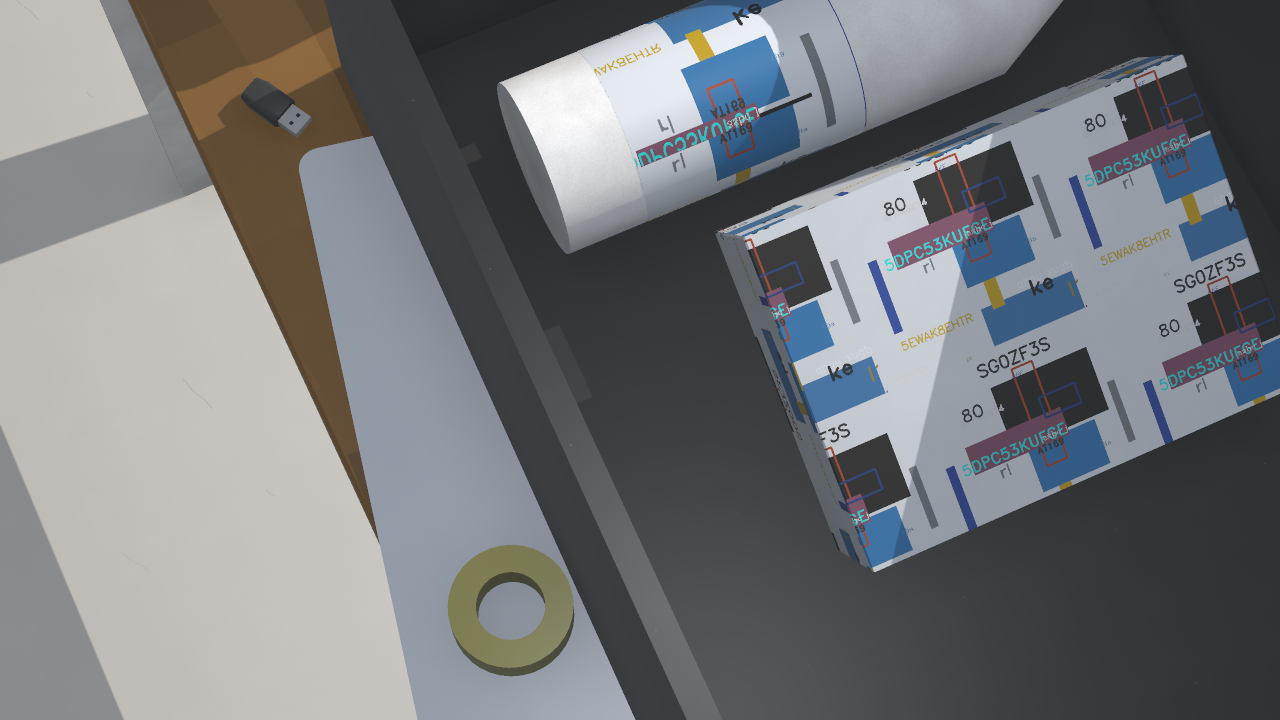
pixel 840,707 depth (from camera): 1160 mm
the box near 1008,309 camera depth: 1126 mm
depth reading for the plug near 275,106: 1249 mm
